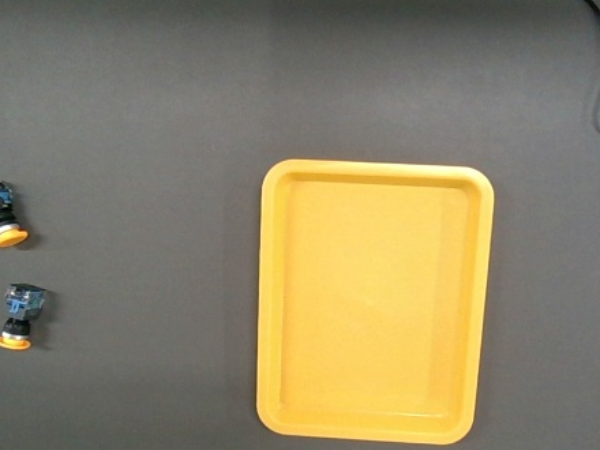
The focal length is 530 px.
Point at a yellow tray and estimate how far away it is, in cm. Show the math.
Location: (375, 250)
Edges: (366, 438), (379, 164)
Size in pixels = sqrt((379 - 366)**2 + (438 - 164)**2) = 274 px
Real size ~ 33.1 cm
Depth = focal length * real size / size in pixels = 530 * 33.1 / 274 = 64.0 cm
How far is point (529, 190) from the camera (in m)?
0.62
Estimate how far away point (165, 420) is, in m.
0.70
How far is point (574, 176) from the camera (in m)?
0.61
